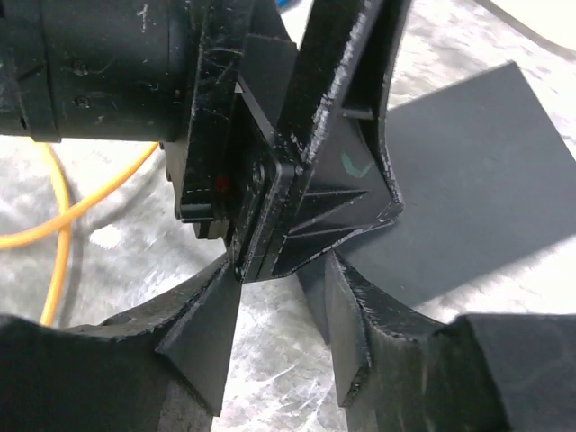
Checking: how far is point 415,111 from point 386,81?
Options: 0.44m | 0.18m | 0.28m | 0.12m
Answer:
0.12m
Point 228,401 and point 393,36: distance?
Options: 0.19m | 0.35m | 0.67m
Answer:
0.19m
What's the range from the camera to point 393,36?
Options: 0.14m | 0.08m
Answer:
0.08m
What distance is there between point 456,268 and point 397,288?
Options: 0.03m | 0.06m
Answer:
0.03m
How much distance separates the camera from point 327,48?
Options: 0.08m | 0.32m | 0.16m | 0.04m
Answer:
0.08m
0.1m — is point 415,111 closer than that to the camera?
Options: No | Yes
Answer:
No
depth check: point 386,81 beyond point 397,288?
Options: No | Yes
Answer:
No
